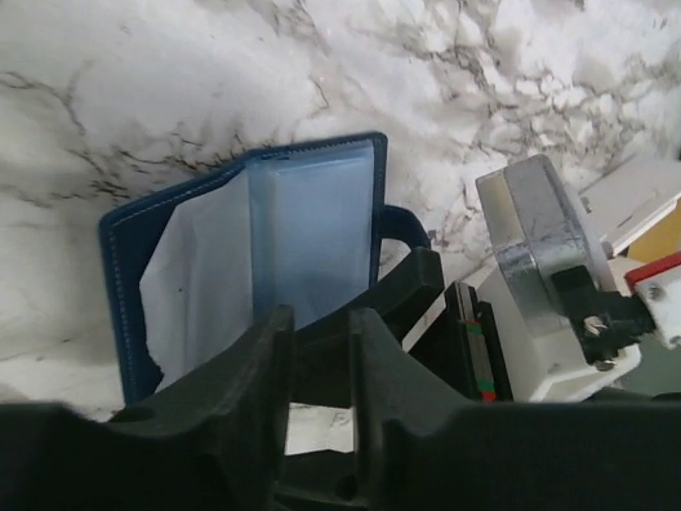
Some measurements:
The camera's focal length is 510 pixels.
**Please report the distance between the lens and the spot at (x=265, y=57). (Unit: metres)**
Approx. 0.214 m

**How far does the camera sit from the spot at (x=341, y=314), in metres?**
Approx. 0.218 m

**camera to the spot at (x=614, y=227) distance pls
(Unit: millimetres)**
Approx. 354 mm

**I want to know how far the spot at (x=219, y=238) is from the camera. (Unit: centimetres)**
Approx. 22.0 cm

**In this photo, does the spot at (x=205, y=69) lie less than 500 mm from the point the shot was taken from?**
Yep

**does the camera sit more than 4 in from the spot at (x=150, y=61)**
Yep

